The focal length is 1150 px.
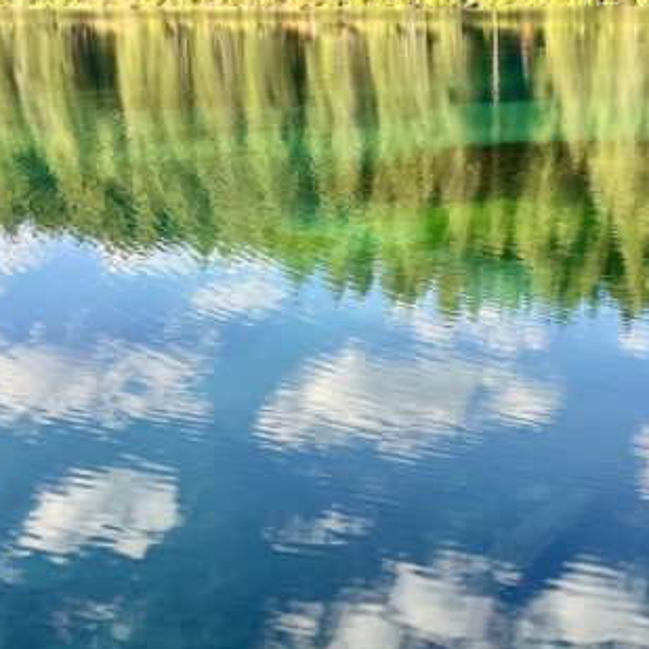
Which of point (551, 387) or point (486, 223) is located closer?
point (551, 387)

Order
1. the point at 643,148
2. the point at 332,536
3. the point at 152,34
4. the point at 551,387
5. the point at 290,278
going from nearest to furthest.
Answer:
the point at 332,536 → the point at 551,387 → the point at 290,278 → the point at 643,148 → the point at 152,34

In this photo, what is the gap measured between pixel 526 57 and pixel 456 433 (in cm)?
3381

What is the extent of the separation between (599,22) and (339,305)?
47161 millimetres

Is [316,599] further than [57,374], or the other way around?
[57,374]

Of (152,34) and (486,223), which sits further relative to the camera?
(152,34)

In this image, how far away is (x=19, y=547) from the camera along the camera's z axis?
890 cm

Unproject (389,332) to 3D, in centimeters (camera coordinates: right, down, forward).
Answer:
(74, 9, 1301)

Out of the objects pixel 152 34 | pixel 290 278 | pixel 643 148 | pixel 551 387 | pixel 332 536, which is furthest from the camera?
pixel 152 34

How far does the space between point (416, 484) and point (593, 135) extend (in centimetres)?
1700

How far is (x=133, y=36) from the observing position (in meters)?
61.9

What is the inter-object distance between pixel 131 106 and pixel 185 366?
71.8 ft

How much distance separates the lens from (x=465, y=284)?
14682mm

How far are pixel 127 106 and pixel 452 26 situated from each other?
3084 cm

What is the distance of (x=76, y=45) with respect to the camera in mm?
56929

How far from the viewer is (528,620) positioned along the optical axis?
7.26 meters

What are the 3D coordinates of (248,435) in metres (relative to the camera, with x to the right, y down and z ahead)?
(-0.67, 0.99, 10.52)

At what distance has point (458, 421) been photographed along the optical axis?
1052 centimetres

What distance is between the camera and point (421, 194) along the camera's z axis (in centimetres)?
1994

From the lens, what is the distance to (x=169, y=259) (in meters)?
16.9

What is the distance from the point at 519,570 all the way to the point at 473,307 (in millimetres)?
6146

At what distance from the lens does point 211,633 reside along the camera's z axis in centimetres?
752

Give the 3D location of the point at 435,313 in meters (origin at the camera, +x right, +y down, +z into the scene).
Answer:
(1.32, -0.13, 13.59)
